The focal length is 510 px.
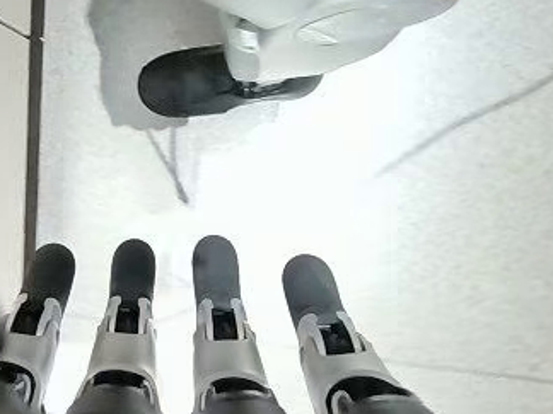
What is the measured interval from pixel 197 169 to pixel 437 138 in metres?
0.224

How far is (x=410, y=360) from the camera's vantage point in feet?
1.826

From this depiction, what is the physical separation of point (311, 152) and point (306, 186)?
33 mm

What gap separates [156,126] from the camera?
20.88 inches

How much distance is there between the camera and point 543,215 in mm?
549

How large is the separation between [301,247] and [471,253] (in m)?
0.153

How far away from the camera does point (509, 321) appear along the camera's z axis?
1.815 feet

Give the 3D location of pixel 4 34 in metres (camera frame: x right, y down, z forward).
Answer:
(-0.220, -0.145, 0.393)

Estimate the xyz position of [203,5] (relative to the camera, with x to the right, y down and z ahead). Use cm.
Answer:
(-7.3, -19.7, 52.2)

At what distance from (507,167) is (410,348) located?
190 mm

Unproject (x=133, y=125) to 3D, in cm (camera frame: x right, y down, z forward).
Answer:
(-14.7, -8.8, 52.8)

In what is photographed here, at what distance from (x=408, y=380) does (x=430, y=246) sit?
0.139 meters

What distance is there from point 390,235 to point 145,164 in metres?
0.254

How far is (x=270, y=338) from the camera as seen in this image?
0.555 metres

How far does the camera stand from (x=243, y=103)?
1.676ft

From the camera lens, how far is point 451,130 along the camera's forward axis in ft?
1.783

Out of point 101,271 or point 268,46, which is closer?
point 268,46

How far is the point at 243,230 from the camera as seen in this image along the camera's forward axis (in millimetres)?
545

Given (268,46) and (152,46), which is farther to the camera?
(152,46)

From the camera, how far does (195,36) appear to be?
52.4 centimetres
